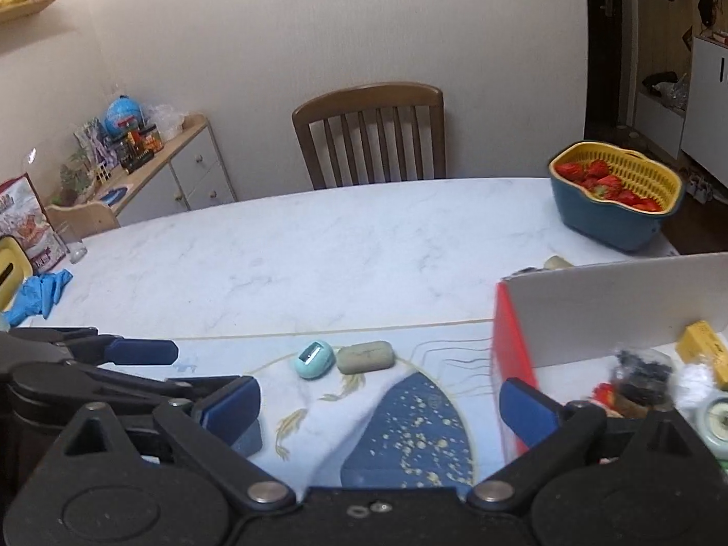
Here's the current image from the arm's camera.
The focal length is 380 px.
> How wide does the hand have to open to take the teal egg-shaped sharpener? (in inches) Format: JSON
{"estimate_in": 1.6}
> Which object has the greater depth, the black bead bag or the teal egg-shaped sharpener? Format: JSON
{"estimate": "teal egg-shaped sharpener"}
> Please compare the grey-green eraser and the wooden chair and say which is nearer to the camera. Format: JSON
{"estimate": "grey-green eraser"}
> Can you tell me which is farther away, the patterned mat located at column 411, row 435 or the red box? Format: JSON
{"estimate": "patterned mat"}
